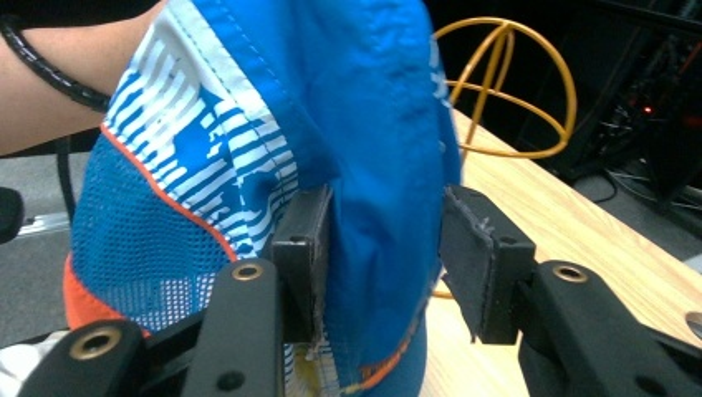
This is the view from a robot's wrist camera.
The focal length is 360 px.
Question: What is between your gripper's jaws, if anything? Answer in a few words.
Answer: Blue fabric with white stripes

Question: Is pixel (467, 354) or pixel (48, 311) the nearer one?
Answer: pixel (467, 354)

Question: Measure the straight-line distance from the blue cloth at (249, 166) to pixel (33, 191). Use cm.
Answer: 166.5cm

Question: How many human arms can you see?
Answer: There is one human arm in view.

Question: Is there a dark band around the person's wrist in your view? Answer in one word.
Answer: Yes

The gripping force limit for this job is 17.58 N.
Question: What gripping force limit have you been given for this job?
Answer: The gripping force limit is 17.58 N.

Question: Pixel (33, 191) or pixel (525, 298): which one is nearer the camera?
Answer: pixel (525, 298)

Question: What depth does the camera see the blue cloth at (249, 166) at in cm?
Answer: 10.0cm

